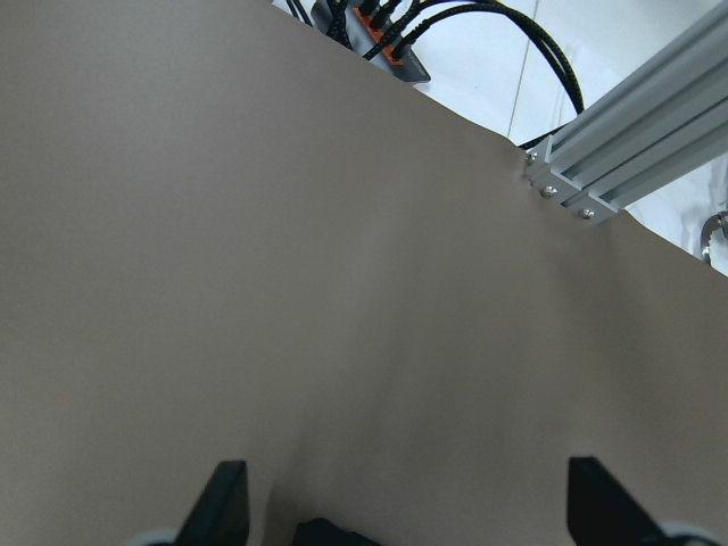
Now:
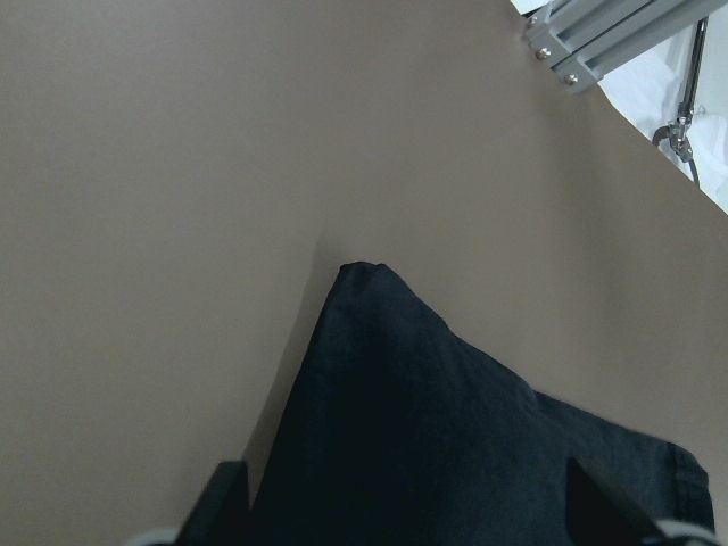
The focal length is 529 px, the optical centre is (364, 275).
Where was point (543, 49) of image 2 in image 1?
[547, 187]
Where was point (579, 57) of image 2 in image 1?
[591, 192]
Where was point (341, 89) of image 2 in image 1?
[302, 294]
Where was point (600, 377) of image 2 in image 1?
out of view
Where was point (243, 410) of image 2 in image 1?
out of view
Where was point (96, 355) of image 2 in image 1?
out of view
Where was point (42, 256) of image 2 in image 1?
out of view
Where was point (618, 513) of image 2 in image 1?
on the gripper
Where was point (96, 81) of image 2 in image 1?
out of view
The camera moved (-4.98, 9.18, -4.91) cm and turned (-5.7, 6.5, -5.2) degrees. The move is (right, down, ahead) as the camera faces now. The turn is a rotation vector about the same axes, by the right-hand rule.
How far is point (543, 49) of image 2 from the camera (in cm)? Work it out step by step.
Match in image 1: (547, 187)
Lens distortion: small
Without the rotation = (547, 187) rotated by (5.7, -6.5, 5.2) degrees = (494, 150)
Shift in y = 150 − 49 = 101 px
Pixels from centre = 150 − 275 = -125 px
Depth = (focal length × move down − pixels from centre × move ahead) ÷ shift = (529 × 9.18 − (-125) × (-4.91)) ÷ 101 = (4856.22 − 613.75) ÷ 101 = 4242.47 ÷ 101 = 42.0 cm
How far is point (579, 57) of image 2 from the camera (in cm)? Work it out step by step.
Match in image 1: (591, 192)
Lens distortion: small
Without the rotation = (591, 192) rotated by (5.7, -6.5, 5.2) degrees = (535, 160)
Shift in y = 160 − 57 = 103 px
Pixels from centre = 160 − 275 = -115 px
Depth = (focal length × move down − pixels from centre × move ahead) ÷ shift = (529 × 9.18 − (-115) × (-4.91)) ÷ 103 = (4856.22 − 564.65) ÷ 103 = 4291.57 ÷ 103 = 41.7 cm
